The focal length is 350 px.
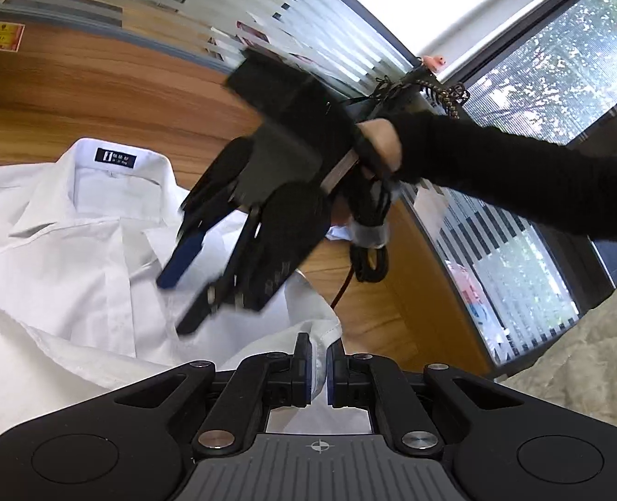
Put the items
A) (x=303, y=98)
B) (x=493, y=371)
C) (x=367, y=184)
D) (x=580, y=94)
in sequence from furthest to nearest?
(x=580, y=94)
(x=493, y=371)
(x=367, y=184)
(x=303, y=98)

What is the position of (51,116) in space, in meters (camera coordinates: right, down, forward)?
(-0.341, -0.173, 0.334)

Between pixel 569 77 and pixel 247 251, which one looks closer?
pixel 247 251

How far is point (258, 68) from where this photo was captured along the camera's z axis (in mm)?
173

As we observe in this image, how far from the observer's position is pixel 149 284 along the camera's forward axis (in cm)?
30.6

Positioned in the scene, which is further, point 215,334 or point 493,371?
point 493,371

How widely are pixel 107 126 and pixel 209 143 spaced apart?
0.182 m

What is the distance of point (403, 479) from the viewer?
4.4 cm

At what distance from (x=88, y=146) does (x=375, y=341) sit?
1.641ft

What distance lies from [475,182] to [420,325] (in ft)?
1.318

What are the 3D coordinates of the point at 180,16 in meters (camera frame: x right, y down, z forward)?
(-0.166, -0.293, 0.340)

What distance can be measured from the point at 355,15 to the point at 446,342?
577 millimetres

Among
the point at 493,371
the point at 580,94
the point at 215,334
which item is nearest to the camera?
the point at 215,334

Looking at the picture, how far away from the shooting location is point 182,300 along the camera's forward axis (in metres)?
0.324

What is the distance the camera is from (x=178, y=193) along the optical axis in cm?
41.9

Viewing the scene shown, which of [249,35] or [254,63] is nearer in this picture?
[254,63]

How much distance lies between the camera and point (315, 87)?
15.9 cm

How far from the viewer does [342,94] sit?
0.595m

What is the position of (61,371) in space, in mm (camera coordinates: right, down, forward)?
(-183, 89, 194)

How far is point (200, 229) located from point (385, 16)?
146.7 centimetres

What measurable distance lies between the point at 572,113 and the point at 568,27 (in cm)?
50.4

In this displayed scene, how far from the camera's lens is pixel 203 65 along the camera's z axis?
41.9 cm

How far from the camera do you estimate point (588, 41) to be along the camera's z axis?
3.416 ft
